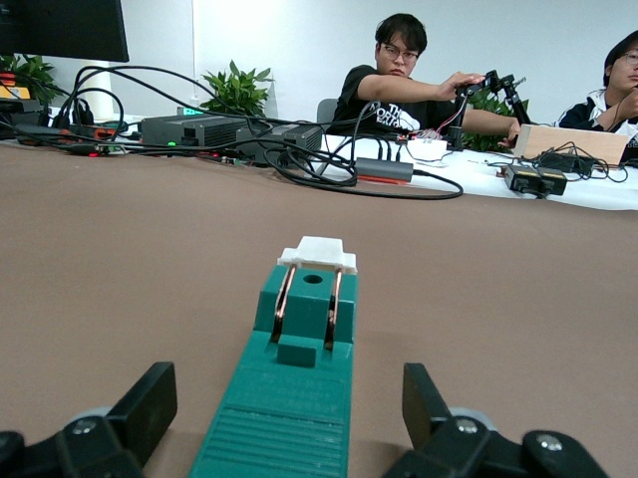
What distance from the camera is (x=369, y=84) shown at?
1492 mm

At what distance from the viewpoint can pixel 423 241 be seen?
37.5 cm

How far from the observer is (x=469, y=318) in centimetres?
25.0

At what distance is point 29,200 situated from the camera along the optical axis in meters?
0.387

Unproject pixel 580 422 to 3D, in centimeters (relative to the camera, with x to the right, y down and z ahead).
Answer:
(11.7, 8.1, 17.3)

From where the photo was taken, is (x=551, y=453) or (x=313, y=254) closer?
(x=551, y=453)

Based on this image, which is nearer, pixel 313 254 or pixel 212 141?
pixel 313 254

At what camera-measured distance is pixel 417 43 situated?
57.37 inches

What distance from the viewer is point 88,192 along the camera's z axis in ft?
1.407

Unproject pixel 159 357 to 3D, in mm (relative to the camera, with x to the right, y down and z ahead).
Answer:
(-81, 56, 191)

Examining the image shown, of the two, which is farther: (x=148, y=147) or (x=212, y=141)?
(x=212, y=141)

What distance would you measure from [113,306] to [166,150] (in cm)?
45.8

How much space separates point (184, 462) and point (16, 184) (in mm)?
442

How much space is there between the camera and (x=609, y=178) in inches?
36.04

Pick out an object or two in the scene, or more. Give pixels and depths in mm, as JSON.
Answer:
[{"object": "load switch", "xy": [298, 383], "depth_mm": 138}]

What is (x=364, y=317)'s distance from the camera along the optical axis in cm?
24.1

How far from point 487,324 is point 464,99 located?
1055mm

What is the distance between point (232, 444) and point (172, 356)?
0.091 metres
